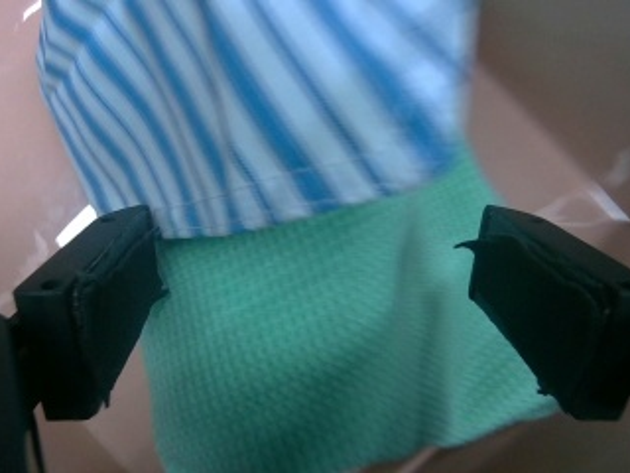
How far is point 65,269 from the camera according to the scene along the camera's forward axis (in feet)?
0.232

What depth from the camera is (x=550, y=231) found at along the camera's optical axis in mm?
89

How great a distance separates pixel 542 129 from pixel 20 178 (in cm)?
17.5

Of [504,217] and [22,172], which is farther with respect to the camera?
[22,172]

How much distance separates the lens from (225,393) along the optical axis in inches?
3.88

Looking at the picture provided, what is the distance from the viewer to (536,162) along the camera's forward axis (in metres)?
0.144

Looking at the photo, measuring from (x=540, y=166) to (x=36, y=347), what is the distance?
5.79 inches

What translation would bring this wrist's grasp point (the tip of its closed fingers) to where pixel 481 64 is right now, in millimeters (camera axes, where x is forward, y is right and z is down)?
(30, 52, -58)

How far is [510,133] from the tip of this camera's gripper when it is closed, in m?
0.078

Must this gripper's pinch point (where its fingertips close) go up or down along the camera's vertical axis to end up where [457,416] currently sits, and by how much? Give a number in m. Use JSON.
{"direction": "down", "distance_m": 0.052}

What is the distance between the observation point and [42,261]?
5.48 inches

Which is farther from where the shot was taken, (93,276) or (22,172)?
(22,172)

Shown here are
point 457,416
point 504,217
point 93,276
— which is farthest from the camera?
point 457,416

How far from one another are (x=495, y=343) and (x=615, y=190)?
2.47 inches

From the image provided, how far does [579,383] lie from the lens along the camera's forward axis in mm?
73

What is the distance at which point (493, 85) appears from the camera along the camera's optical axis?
5.61 inches

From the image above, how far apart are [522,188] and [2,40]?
0.595ft

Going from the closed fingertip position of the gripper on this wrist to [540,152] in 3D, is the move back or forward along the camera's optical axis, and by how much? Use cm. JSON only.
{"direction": "forward", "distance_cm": 3.1}

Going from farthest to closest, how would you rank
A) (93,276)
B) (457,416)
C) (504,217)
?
(457,416) → (504,217) → (93,276)

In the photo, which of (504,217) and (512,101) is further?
(512,101)

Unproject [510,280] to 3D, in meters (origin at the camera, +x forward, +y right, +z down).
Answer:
(0.089, 0.039, 0.009)

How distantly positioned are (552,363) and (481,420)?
0.064m

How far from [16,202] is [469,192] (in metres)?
0.150

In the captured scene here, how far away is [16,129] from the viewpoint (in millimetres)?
138

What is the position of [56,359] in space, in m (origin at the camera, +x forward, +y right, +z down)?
(0.067, -0.043, 0.020)

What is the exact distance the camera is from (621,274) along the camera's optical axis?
0.240 feet

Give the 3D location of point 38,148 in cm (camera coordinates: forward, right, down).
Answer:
(13.9, -9.4, -3.0)
